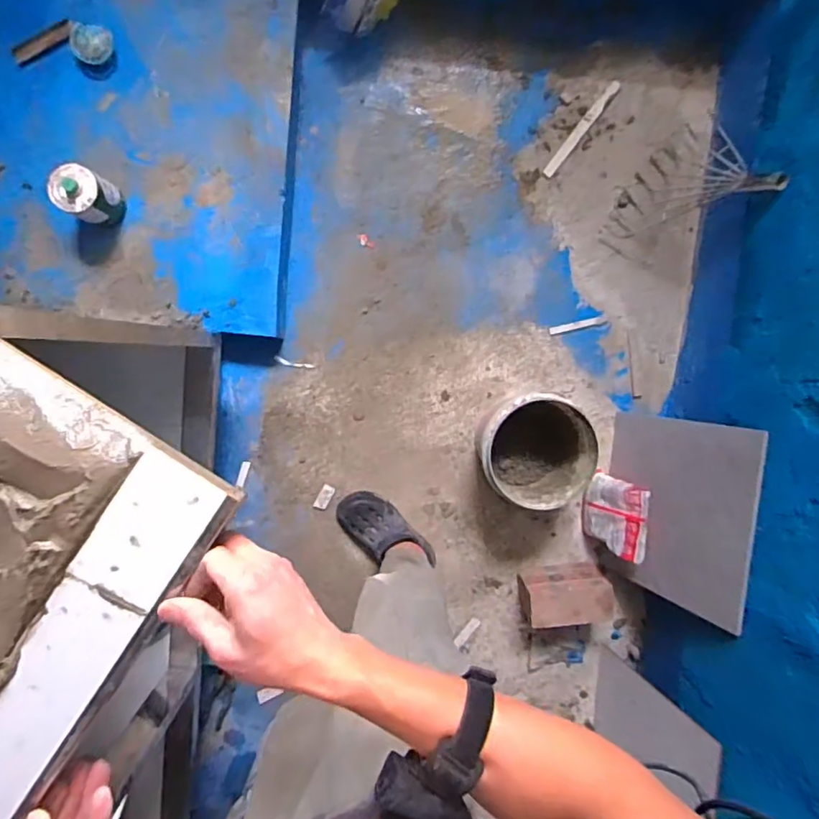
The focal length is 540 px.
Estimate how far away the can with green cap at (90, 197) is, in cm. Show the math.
Edge pixels: (48, 175), (123, 217)
True span ≈ 17.4 cm
Apparent span = √((123 − 48)² + (217 − 175)²) = 86 px
Depth = focal length × true span ÷ apparent span = 540 × 17.4 ÷ 86 = 109.3 cm
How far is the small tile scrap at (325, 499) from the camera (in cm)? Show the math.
Edge pixels: (331, 485), (317, 509)
True span ≈ 6.7 cm
Apparent span = √((331 − 317)² + (509 − 485)²) = 28 px
Depth = focal length × true span ÷ apparent span = 540 × 6.7 ÷ 28 = 129.2 cm
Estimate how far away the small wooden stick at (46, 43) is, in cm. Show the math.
Edge pixels: (13, 59), (73, 25)
True span ≈ 14.0 cm
Apparent span = √((73 − 13)² + (59 − 25)²) = 69 px
Depth = focal length × true span ÷ apparent span = 540 × 14.0 ÷ 69 = 109.6 cm
